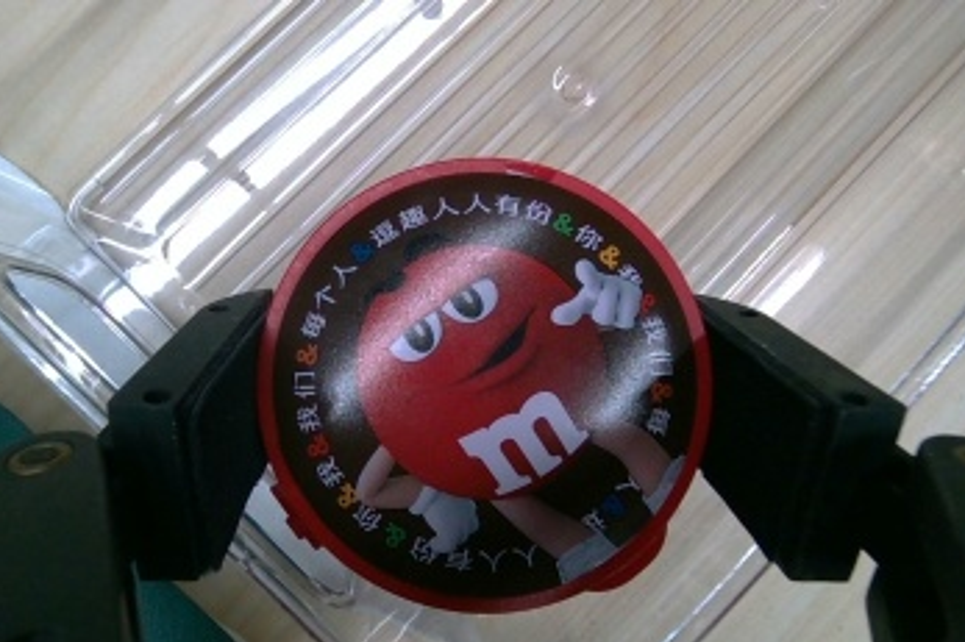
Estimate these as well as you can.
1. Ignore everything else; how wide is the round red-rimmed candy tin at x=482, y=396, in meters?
0.065m
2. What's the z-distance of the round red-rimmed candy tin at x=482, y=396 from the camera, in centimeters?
8.6cm
